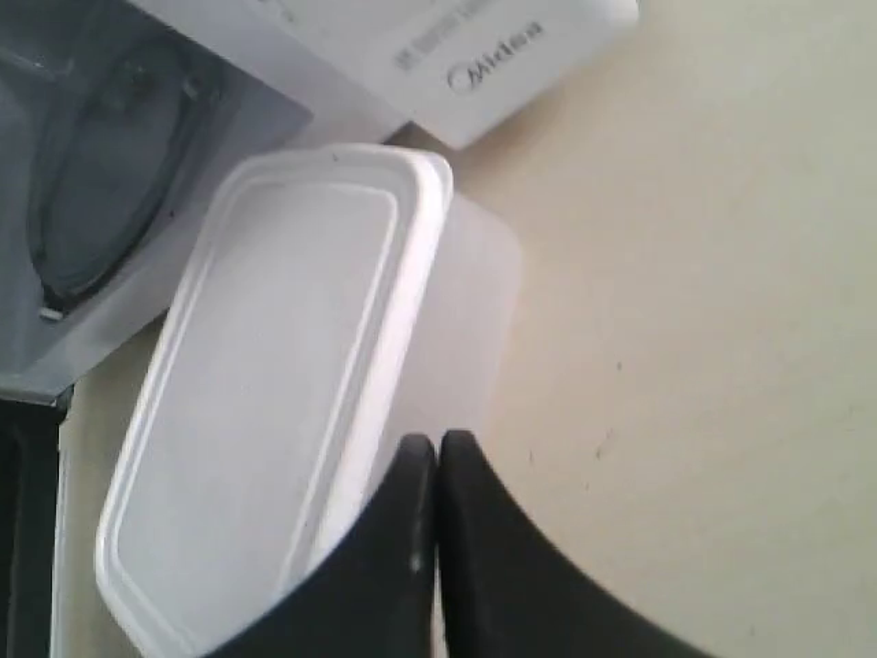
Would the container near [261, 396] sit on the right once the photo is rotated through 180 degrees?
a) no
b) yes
b
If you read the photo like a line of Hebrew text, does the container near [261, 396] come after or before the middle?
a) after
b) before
a
